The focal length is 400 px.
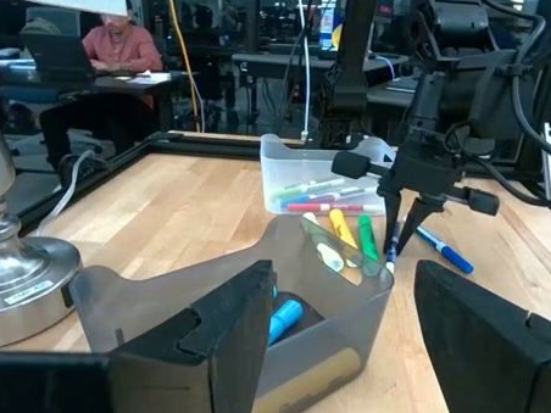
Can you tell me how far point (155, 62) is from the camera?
7.416 ft

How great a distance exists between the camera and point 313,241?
35.3 centimetres

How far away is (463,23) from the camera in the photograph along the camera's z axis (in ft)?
1.214

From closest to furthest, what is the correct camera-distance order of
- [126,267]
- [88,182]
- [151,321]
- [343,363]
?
1. [343,363]
2. [151,321]
3. [126,267]
4. [88,182]

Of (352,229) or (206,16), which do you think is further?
(206,16)

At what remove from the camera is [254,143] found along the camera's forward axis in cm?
80.6

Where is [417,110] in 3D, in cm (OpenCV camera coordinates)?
(14.1, -9.6, 38.2)

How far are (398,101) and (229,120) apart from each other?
260.3 centimetres

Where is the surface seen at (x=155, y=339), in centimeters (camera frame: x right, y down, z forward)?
(-1.9, 2.1, 6.3)

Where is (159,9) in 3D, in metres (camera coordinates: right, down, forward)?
(-0.843, -1.439, 2.927)

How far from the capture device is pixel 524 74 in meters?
0.338

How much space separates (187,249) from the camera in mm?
458

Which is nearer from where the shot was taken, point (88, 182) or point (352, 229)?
point (352, 229)

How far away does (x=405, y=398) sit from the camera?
0.912 ft

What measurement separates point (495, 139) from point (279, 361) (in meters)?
0.289

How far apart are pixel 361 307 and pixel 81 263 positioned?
0.264 meters

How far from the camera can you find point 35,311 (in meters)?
0.328

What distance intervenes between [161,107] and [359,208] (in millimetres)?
1828

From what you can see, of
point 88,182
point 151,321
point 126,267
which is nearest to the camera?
point 151,321

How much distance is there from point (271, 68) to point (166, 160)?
1.943 ft

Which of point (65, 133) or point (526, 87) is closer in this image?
point (526, 87)

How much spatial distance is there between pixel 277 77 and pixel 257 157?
0.527m

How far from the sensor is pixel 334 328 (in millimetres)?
248
